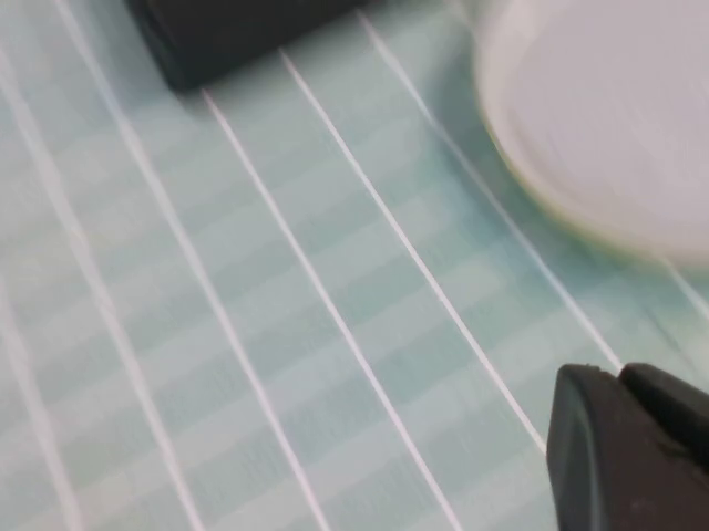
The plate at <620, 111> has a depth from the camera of 0.352m.
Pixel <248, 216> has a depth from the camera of 0.378m.
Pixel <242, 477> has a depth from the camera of 0.313m.
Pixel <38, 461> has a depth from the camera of 0.335m.
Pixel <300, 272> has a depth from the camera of 0.356m.
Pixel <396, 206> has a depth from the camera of 0.363m.
